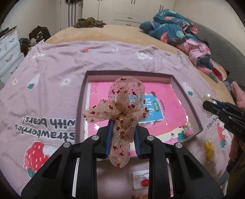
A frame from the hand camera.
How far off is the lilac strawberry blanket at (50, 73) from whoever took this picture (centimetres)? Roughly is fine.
~26 cm

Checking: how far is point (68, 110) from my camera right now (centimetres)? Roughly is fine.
~20 cm

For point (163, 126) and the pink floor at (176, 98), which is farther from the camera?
the pink floor at (176, 98)

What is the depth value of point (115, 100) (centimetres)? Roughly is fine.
~11 cm

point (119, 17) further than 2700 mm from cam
no

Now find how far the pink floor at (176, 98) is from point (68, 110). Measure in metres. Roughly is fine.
~0.33 m

